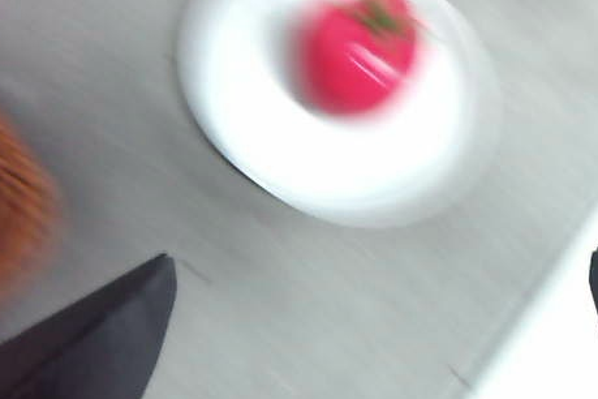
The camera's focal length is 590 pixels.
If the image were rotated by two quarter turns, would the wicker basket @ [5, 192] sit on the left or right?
right
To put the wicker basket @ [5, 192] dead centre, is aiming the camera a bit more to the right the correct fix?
no
